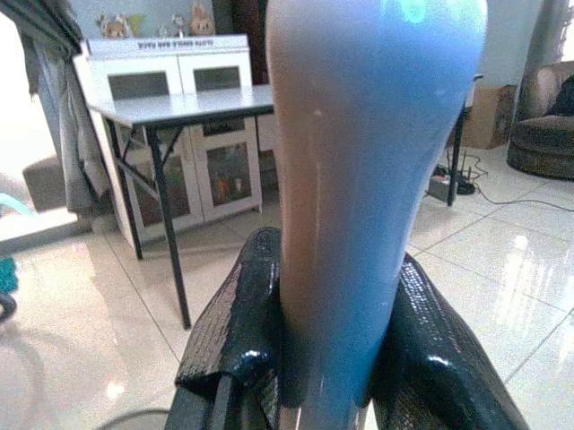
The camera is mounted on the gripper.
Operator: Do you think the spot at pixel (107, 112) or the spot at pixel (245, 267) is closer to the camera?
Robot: The spot at pixel (245, 267)
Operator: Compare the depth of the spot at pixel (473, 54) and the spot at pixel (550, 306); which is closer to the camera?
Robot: The spot at pixel (473, 54)
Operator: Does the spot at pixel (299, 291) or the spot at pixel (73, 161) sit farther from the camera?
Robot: The spot at pixel (73, 161)
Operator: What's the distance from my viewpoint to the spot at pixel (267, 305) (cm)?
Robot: 6.2 cm
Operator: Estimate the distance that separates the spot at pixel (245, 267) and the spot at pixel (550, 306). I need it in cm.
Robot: 139.7 cm
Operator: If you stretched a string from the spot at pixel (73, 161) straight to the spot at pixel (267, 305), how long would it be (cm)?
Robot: 174.7 cm
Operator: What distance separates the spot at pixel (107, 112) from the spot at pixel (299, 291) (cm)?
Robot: 118.6 cm
